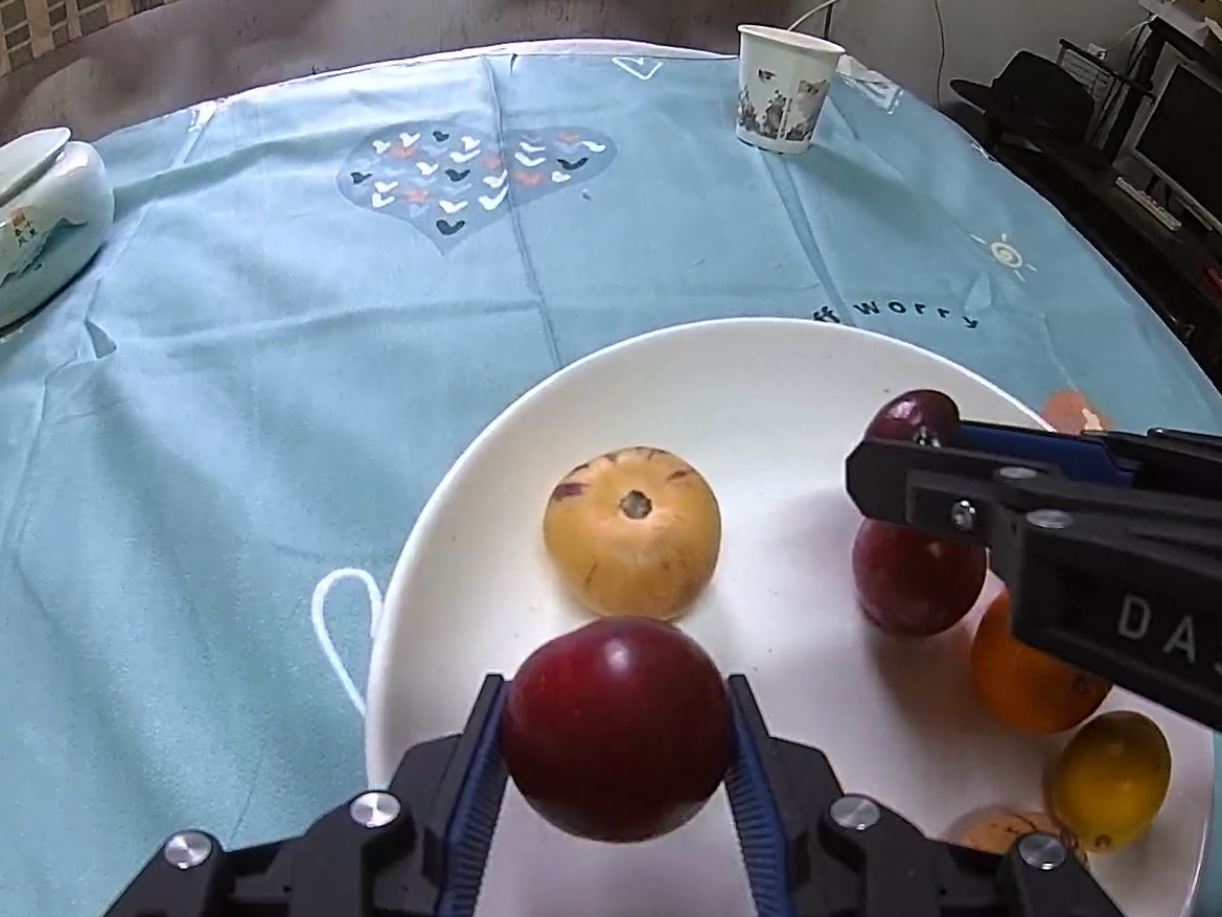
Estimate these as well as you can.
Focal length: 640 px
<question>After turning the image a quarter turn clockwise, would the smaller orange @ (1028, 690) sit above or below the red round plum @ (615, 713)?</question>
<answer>Below.</answer>
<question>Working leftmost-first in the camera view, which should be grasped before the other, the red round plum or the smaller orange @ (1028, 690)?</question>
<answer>The red round plum.</answer>
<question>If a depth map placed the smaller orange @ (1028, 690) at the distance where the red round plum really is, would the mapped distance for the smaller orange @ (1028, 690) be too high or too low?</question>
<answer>Too low.</answer>
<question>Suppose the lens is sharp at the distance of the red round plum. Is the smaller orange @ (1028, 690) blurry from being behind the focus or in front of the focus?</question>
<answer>Behind the focus.</answer>
